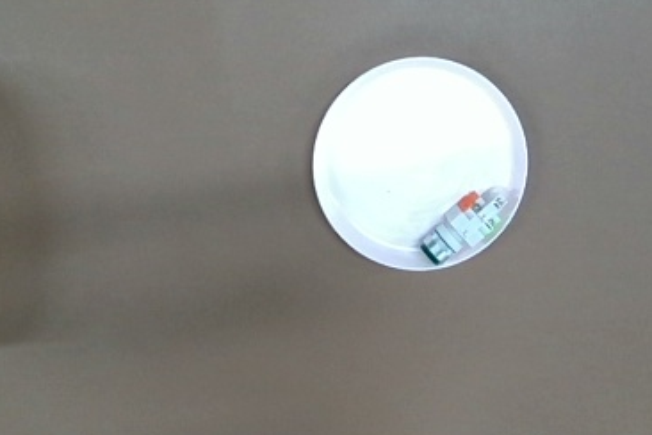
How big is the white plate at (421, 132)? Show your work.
Real size ≈ 18.4 cm
Edge pixels: (420, 57), (420, 270)
Apparent size = 270 − 57 = 213 px
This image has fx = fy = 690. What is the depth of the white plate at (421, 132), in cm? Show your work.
Depth = focal length × real size ÷ apparent size = 690 × 18.4 ÷ 213 = 59.6 cm
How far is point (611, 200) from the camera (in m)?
0.615
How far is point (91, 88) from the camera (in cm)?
60.1
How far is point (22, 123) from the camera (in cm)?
60.7
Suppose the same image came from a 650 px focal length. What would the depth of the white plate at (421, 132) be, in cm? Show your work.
Depth = focal length × real size ÷ apparent size = 650 × 18.4 ÷ 213 = 56.2 cm
